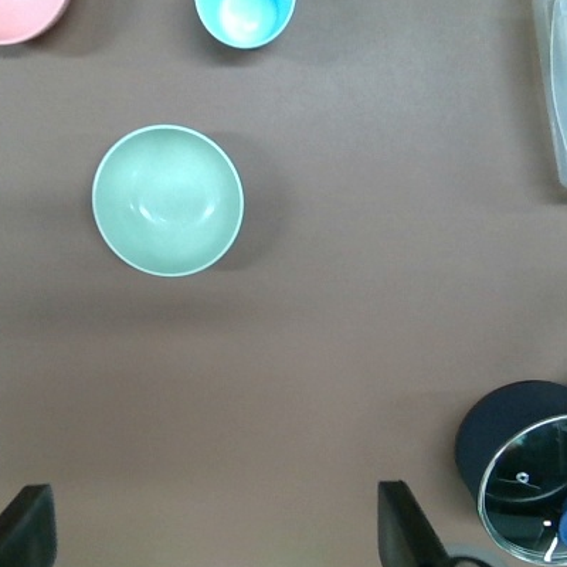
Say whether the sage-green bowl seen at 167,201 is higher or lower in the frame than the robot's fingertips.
higher
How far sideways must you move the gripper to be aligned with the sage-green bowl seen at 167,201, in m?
left by 0.068
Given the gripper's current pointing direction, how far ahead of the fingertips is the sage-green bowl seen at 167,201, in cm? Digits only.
37.5
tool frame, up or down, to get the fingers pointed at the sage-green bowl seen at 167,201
up
